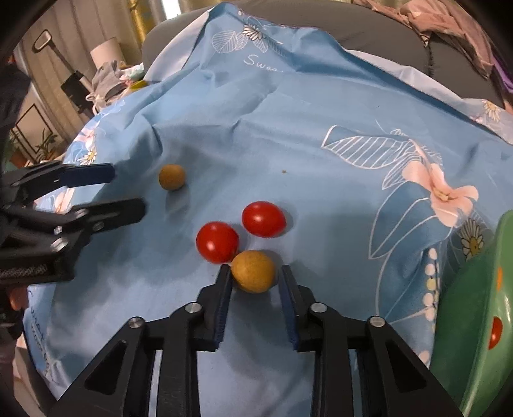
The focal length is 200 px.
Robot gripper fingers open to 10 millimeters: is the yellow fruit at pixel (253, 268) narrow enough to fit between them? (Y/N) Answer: N
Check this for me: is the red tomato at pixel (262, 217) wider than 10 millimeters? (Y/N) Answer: Y
